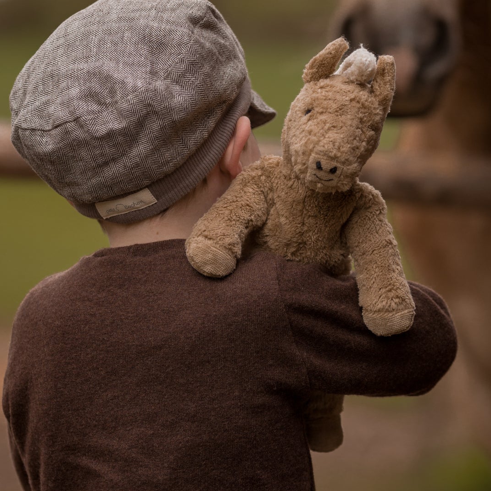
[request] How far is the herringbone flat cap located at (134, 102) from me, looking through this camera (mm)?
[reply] 994 mm.
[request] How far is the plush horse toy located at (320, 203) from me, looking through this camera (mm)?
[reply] 1004 mm.
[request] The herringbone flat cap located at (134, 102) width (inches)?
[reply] 7.0 in.
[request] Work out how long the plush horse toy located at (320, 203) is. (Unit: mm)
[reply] 293 mm.
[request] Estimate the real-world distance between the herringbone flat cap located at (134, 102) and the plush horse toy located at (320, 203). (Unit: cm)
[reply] 15.4 cm.
